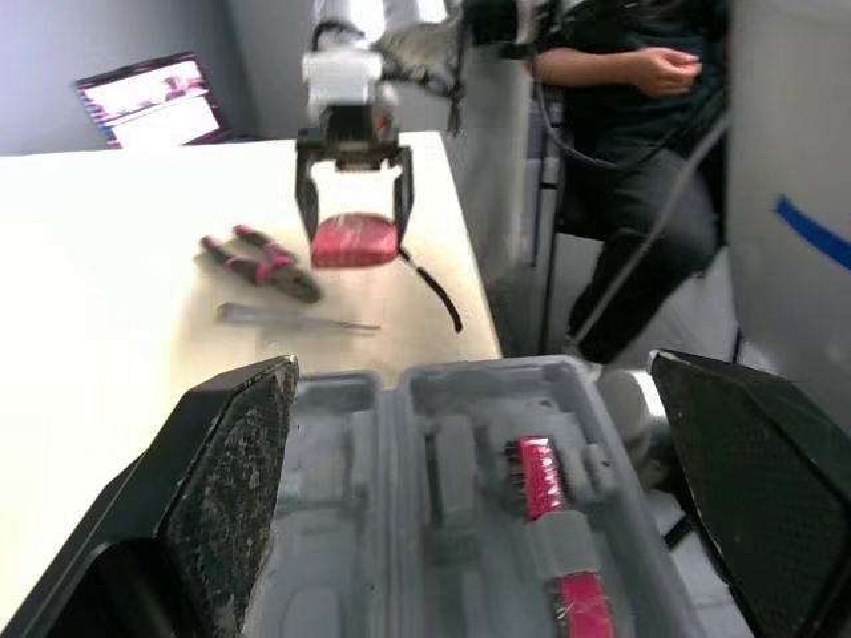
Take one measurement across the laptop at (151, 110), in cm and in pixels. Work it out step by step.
Actual span ≈ 21.4 cm
Edges: (99, 124), (212, 94)
Span in the image = √((212 − 99)² + (124 − 94)²) = 117 px
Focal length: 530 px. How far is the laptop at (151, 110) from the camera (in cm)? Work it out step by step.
Distance = focal length × actual span ÷ span in the image = 530 × 21.4 ÷ 117 = 96.9 cm
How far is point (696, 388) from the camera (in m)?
0.087
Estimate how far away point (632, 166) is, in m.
0.989
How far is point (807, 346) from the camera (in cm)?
20.3
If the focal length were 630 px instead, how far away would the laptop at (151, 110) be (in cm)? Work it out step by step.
Distance = focal length × actual span ÷ span in the image = 630 × 21.4 ÷ 117 = 115.2 cm
